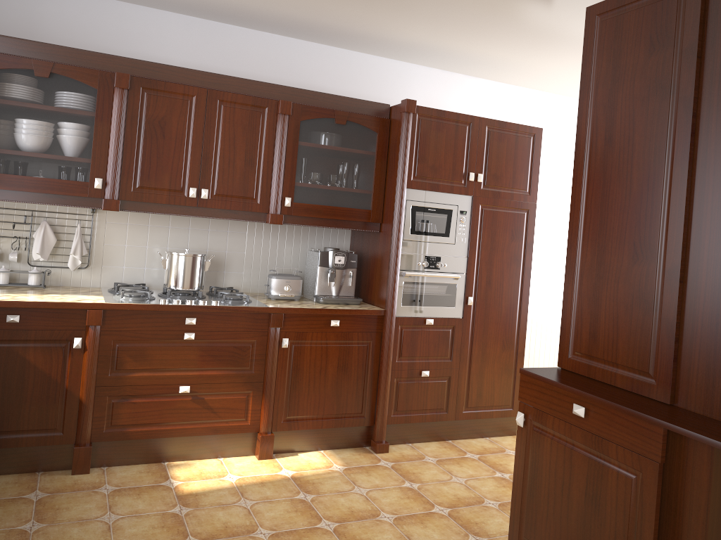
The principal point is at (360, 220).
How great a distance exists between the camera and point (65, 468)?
2.97 meters

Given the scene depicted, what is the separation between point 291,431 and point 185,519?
3.02 ft

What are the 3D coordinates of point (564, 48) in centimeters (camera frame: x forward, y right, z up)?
(371, 121, 103)

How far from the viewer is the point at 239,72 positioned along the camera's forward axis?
3.83m

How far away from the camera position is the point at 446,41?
376 centimetres

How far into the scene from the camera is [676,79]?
203 centimetres

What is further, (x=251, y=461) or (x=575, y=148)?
(x=251, y=461)

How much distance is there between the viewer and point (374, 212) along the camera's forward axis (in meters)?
3.72

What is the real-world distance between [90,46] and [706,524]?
11.6 feet

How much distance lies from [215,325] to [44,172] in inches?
43.9

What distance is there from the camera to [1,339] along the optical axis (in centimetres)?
282

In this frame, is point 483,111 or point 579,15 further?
point 483,111

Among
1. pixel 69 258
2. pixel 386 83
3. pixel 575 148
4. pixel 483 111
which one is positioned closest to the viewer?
pixel 575 148

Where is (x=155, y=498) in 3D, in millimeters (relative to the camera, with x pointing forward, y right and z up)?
(2752, -904, -1233)

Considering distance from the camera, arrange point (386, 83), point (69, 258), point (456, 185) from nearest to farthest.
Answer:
1. point (69, 258)
2. point (456, 185)
3. point (386, 83)

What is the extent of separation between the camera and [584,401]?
6.70ft

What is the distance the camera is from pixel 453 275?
3800 millimetres

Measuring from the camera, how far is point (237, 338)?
129 inches

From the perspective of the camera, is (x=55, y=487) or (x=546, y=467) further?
(x=55, y=487)

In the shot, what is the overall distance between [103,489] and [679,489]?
235 cm

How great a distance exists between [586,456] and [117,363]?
2171 mm

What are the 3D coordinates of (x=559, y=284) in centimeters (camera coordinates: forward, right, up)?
(492, 157, -51)

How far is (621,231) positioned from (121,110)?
2.37 m
